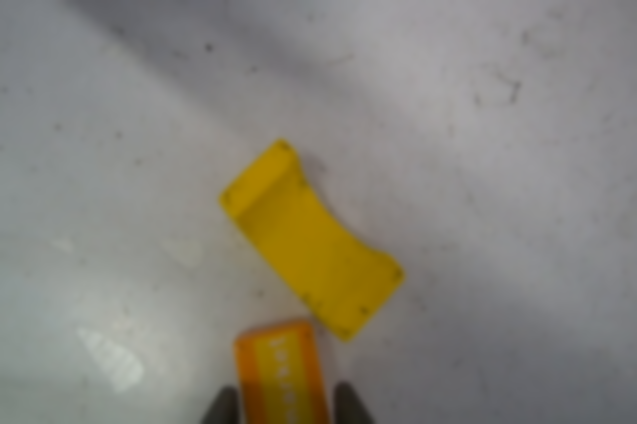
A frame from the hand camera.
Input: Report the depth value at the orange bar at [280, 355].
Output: 9.8 centimeters
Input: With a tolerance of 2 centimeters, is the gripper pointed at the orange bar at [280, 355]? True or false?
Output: True
